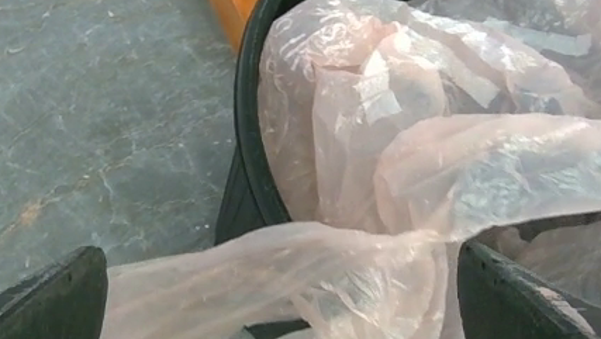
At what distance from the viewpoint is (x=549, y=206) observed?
18.2 cm

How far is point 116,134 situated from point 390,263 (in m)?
0.366

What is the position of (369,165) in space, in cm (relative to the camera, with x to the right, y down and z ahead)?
(2.3, -0.1, 20.5)

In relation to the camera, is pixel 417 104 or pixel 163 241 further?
pixel 163 241

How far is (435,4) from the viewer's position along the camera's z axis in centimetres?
30.5

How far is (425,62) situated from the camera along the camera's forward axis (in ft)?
0.718

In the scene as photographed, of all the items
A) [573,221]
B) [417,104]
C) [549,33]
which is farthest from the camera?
[573,221]

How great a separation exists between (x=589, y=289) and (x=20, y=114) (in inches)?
16.45

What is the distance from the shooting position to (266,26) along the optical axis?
24.7 cm

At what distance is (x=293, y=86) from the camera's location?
227 mm

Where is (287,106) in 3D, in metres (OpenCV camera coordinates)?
(-0.005, -0.024, 0.229)

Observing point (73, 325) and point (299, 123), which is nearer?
point (73, 325)

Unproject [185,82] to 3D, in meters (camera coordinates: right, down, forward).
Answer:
(-0.100, -0.075, 0.525)

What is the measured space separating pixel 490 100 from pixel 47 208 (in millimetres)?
358

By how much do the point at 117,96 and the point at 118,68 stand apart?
2.6 centimetres

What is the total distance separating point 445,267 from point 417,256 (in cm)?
1.3

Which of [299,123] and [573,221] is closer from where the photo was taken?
[299,123]

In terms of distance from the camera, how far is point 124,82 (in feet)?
1.673

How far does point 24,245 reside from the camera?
44.4 cm

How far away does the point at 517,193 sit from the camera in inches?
7.09

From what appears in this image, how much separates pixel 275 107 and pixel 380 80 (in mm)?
43

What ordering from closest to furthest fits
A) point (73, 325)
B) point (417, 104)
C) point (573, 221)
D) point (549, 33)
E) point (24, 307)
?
1. point (24, 307)
2. point (73, 325)
3. point (417, 104)
4. point (549, 33)
5. point (573, 221)

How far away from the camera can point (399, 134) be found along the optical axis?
8.01 inches
